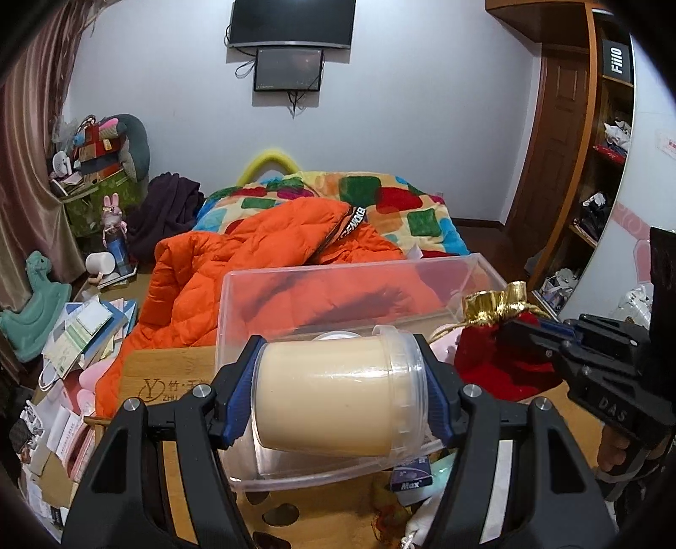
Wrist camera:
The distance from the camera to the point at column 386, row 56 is 122.4 centimetres.
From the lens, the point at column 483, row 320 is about 15.4 centimetres away.
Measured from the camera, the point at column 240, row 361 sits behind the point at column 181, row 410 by 3.1 centimetres.
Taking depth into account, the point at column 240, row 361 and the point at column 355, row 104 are 174.6 centimetres apart.
